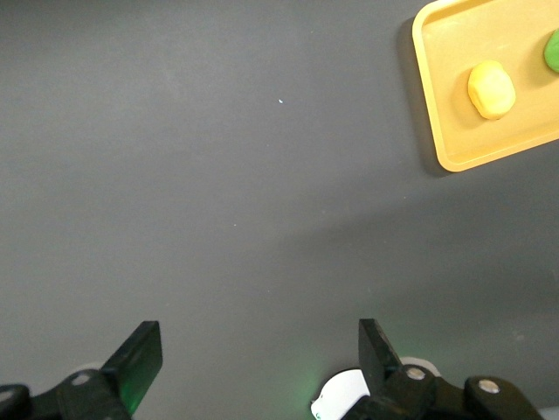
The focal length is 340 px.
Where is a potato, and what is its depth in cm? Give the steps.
Location: (491, 88)
Endpoints: (475, 66), (506, 112)
Span in the image = √((506 − 475)² + (112 − 66)²) = 55 px
Physical span ≈ 8.7 cm
Distance from the camera = focal length × physical span / span in the image = 340 × 8.7 / 55 = 53.8 cm
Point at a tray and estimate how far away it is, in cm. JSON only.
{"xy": [454, 157], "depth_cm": 58.2}
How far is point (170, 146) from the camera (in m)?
0.573
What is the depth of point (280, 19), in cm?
52.6
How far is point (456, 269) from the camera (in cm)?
65.5
